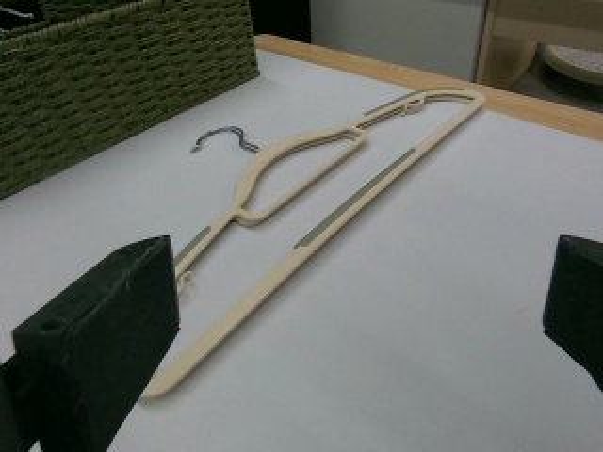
> Depth of the surface at [566, 76] minus depth of the surface at [549, 238] (inches)? No need to be exact.
56 inches.
> Depth to the surface at [51, 70], please. Measure in inches. No need to be exact.
15 inches.
> Do you think the surface at [228, 430] or the surface at [353, 149] is closer to the camera?
The surface at [228, 430].
> What depth does the camera see the surface at [274, 61] at (inches)? No need to be exact.
23 inches.
> What's the depth to the surface at [228, 292] (inches)? No need to be exact.
11 inches.
> what's the real distance the surface at [228, 430] to the surface at [549, 238]
Measure in inches. No need to be exact.
10 inches.
